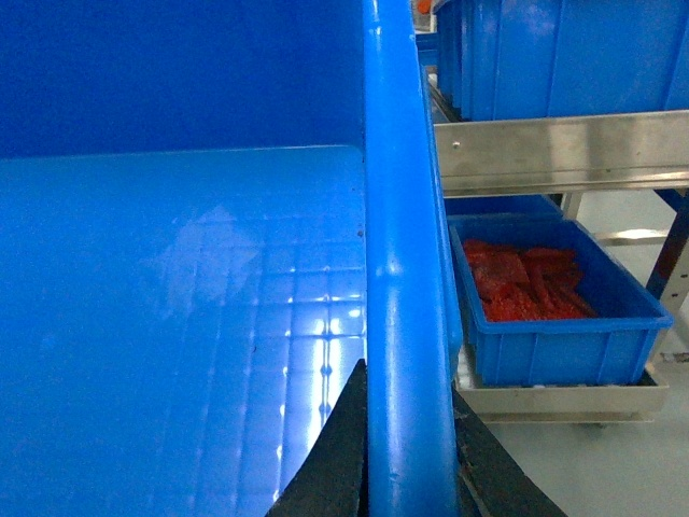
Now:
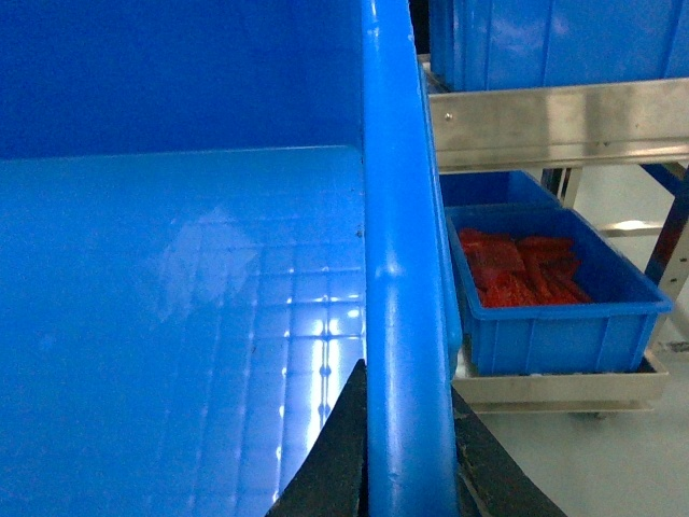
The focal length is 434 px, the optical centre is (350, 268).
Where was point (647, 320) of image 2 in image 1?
[648, 335]
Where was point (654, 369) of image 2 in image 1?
[654, 382]
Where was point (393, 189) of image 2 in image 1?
moved
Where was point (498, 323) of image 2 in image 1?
[503, 337]
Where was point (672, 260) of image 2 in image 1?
[673, 276]
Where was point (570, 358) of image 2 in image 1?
[572, 370]
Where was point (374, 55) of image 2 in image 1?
moved
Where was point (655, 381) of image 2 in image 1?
[655, 394]
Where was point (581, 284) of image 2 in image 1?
[584, 296]
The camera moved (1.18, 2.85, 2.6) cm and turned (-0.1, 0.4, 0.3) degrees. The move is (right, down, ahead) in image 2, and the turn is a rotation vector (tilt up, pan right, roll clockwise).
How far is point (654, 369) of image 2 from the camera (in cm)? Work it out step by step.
Same point in image 1: (654, 382)
Lens distortion: small
With the camera's turn undone = (654, 382) rotated by (0.1, -0.4, -0.3) degrees = (650, 379)
Parallax in y = 379 − 369 = 10 px
Pixels from centre = 379 − 268 = 111 px
Depth = (focal length × move down − pixels from centre × move ahead) ÷ parallax = (434 × 2.85 − 111 × 2.6) ÷ 10 = (1236.9 − 288.6) ÷ 10 = 948.3 ÷ 10 = 94.8 cm
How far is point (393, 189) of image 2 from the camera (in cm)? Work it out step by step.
Same point in image 1: it moved, so can't triangulate
Depth ≈ 9.8 cm
